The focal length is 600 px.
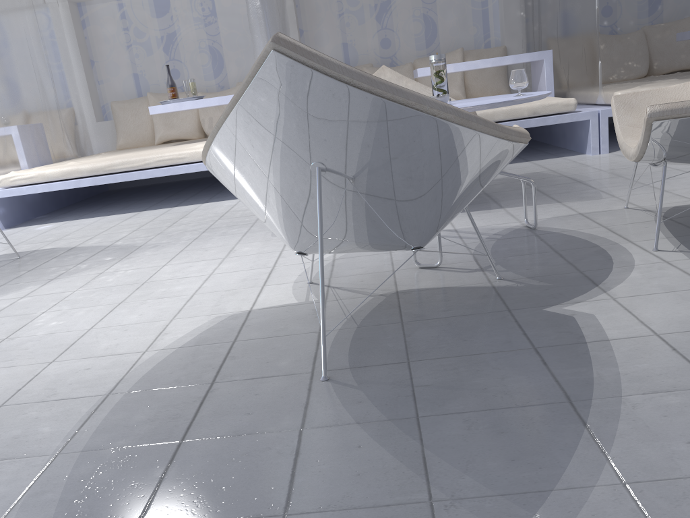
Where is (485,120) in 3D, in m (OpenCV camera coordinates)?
(0.32, -0.31, 1.35)

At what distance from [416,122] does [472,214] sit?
5.33 feet

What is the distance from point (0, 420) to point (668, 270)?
182 cm

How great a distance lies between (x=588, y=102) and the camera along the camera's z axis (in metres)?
4.29

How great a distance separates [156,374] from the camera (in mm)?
1529

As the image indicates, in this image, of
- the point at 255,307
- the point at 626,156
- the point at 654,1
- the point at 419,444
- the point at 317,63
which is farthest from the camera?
the point at 654,1

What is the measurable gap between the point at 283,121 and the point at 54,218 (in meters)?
4.06

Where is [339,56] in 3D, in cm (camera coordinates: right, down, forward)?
(-6, -207, 611)

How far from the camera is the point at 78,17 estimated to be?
6.05m

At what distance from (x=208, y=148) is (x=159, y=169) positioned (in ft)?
9.59

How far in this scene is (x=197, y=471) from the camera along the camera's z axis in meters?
1.09

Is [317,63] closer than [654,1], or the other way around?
[317,63]

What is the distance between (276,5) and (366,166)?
4144 mm

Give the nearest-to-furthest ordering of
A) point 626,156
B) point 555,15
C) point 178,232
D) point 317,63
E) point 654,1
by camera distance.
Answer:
point 317,63 < point 626,156 < point 178,232 < point 555,15 < point 654,1

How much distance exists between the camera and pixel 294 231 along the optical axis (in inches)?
62.9

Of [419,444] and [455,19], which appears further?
[455,19]

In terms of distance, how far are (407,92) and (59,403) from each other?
43.0 inches

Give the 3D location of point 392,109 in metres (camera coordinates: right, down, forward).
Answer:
(0.10, -0.31, 1.26)

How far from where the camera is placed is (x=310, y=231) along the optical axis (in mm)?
1571

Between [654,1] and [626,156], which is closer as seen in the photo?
[626,156]

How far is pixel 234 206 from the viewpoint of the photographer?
13.3 ft

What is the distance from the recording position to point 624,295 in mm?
1616

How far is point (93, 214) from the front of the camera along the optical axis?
15.1 ft
